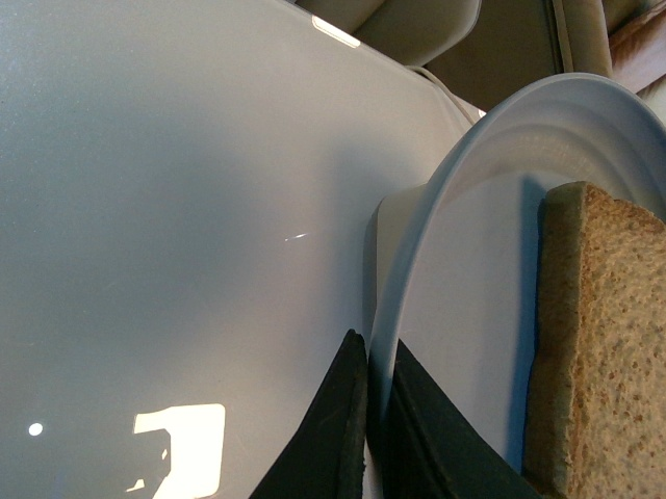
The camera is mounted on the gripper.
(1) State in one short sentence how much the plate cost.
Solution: The photo doesn't show what the plate cost, so I can't tell.
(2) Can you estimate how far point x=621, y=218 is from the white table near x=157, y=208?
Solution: 32.8 cm
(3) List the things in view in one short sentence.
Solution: A slice of brown bread on a pale plate, dark gripper fingers, a pale tabletop and what look like chairs are in view.
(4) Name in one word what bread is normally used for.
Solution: Eating
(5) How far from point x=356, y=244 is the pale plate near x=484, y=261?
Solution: It comes to 35.1 cm.
